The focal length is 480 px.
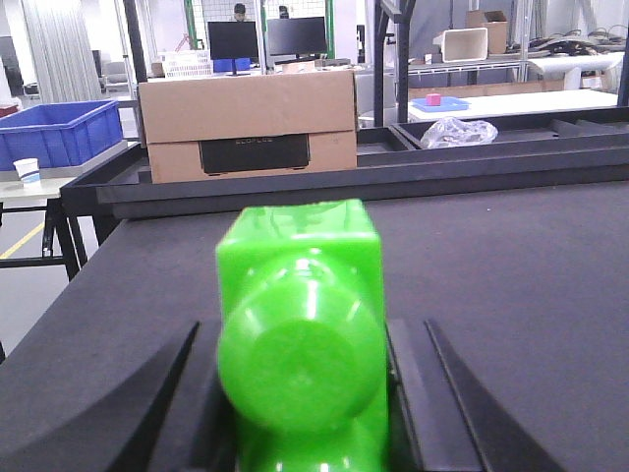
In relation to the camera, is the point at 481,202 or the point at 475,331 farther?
the point at 481,202

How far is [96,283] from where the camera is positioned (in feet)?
2.64

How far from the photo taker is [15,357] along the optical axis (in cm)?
62.3

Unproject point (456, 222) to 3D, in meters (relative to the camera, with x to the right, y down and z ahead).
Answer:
(0.296, 0.018, 0.933)

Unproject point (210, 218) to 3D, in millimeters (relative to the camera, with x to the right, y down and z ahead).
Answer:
(-195, 11, 1027)

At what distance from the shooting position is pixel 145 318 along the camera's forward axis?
2.264 ft

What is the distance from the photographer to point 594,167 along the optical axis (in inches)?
42.20

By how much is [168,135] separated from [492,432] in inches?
39.77

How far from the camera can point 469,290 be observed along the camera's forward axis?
2.302 ft

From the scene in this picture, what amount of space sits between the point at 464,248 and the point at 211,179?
0.52m

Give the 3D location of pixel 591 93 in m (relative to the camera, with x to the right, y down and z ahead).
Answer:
(1.448, -0.600, 2.448)

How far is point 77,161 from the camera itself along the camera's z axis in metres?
1.54

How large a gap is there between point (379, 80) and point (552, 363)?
5.214 feet

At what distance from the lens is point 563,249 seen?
80.3 centimetres

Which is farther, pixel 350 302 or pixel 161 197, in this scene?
pixel 161 197

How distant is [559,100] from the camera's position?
232.9 cm

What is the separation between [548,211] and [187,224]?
2.371 feet

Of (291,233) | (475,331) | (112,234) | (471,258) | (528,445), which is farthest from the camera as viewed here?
(112,234)

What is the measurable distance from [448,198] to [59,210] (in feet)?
3.58

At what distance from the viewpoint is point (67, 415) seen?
1.710 feet

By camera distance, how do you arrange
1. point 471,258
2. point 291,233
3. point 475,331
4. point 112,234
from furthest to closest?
point 112,234 > point 471,258 > point 475,331 > point 291,233

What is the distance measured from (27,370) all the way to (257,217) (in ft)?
2.03

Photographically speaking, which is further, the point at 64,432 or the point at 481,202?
the point at 481,202
